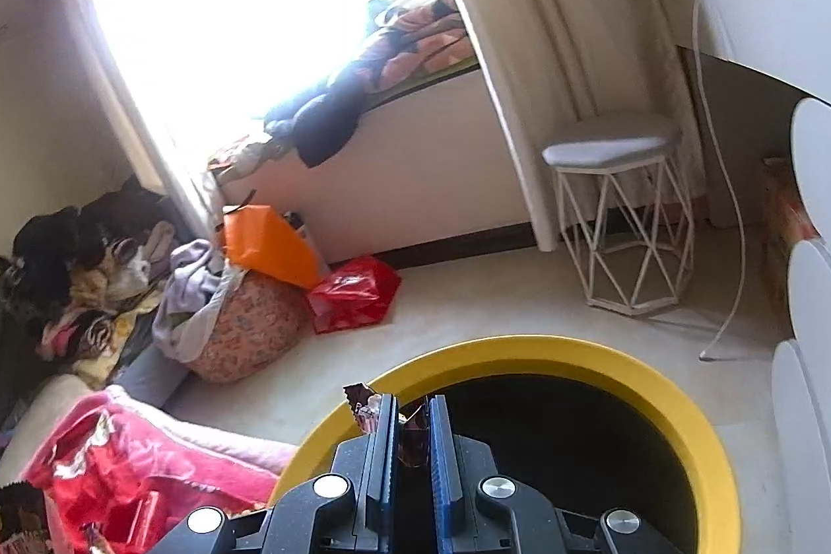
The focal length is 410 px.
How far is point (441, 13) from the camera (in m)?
0.98
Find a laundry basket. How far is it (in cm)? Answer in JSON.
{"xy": [245, 331], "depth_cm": 141.8}
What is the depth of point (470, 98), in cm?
112.1
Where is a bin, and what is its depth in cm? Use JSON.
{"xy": [702, 428], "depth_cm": 16.9}
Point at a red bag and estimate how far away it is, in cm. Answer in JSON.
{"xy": [354, 294], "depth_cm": 145.1}
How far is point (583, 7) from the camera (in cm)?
75.3
